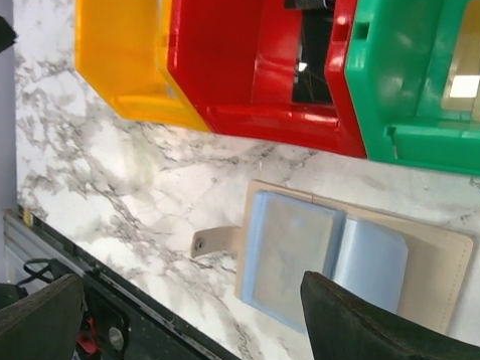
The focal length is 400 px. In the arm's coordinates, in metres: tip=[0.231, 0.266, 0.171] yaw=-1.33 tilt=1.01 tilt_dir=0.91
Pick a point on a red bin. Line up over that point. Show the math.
Red bin: at (234, 38)
Spot straight below the gripper: (365, 233)
Error right in the picture ≈ -0.083 m
Error up in the picture ≈ 0.133 m
Picture right, in the arm's axes = (cos(yaw), sin(yaw)) = (cos(-1.33), sin(-1.33)) = (0.238, -0.971)
Picture up, in the arm's axes = (-sin(yaw), cos(yaw)) = (0.971, 0.238)
Move = error right * picture right + error up * picture up = -0.083 * (0.238, -0.971) + 0.133 * (0.971, 0.238) = (0.109, 0.112) m
Target = tip + move = (0.231, 0.266) + (0.109, 0.112) = (0.340, 0.378) m
Length of the move = sqrt(0.109^2 + 0.112^2) = 0.156 m
Lined up already (within 0.02 m)? 0.156 >= 0.02, so no
